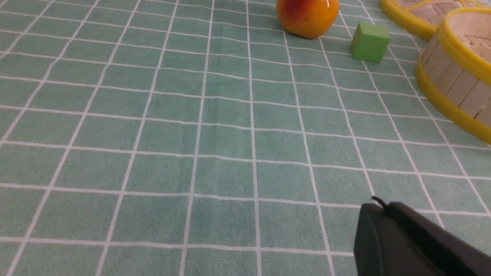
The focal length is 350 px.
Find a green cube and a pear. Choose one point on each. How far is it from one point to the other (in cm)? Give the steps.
Green cube: pixel (370, 41), depth ≈ 43.7 cm
Pear: pixel (307, 17), depth ≈ 42.9 cm
Offset in the image plane ≈ 8.6 cm
Depth offset = 43.7 - 42.9 = 0.8 cm
Straight-line distance = sqrt(offset in the image plane^2 + depth offset^2) = sqrt(8.6^2 + 0.8^2) = 8.6 cm
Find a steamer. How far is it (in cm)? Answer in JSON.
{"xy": [456, 72], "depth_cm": 36.7}
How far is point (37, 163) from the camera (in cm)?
25.7
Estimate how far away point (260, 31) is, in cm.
47.3
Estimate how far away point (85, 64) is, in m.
0.353
